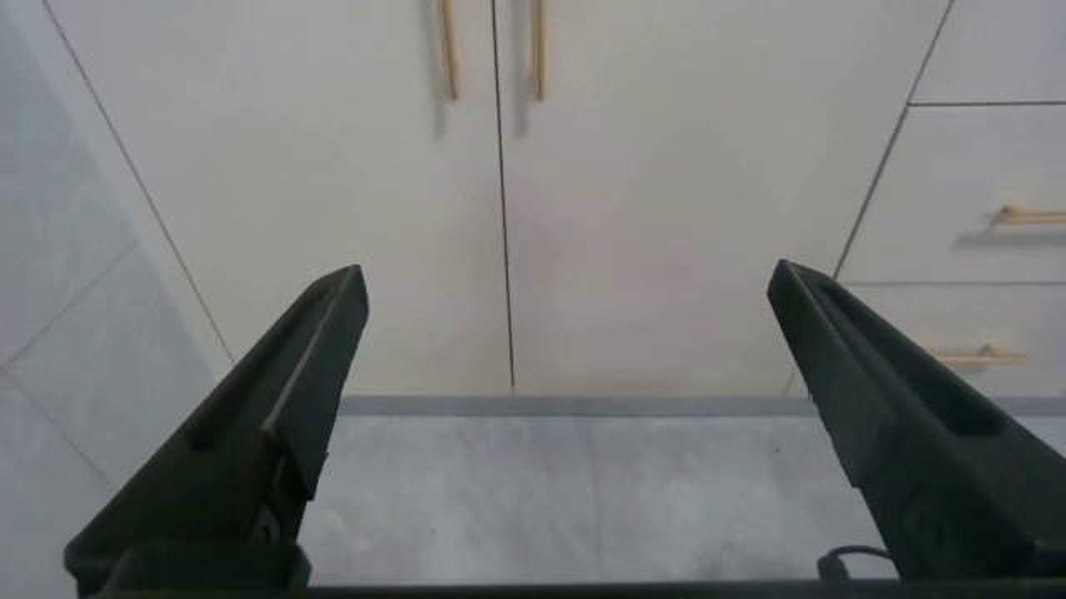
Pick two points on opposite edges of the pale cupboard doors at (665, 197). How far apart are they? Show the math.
Real size ≈ 39.7 cm
Endpoints: (508, 197), (861, 197)
Size in pixels = 861 − 508 = 353 px
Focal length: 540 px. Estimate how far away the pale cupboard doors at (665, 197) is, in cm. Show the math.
Distance from the camera = focal length × real size ÷ size in pixels = 540 × 39.7 ÷ 353 = 60.7 cm
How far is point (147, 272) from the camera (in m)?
0.65
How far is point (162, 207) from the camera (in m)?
0.61
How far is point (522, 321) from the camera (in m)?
0.72
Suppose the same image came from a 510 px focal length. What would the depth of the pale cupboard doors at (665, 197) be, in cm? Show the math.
Distance from the camera = focal length × real size ÷ size in pixels = 510 × 39.7 ÷ 353 = 57.4 cm
